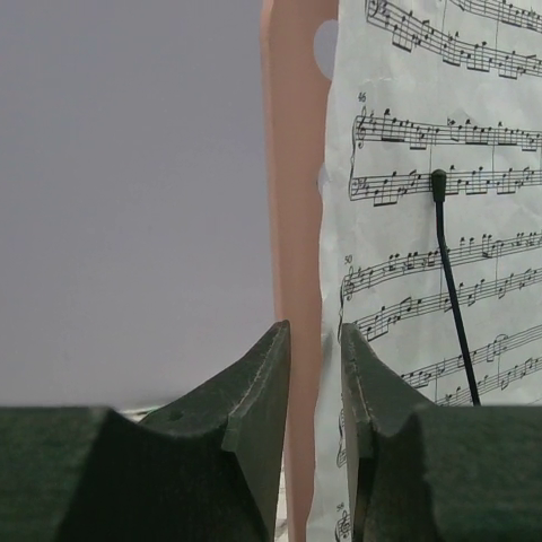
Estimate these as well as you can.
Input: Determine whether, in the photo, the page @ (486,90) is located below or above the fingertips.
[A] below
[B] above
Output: [B]
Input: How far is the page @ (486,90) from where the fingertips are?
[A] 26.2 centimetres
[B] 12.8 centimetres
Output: [B]
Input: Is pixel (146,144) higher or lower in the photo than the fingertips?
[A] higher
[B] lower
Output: [A]
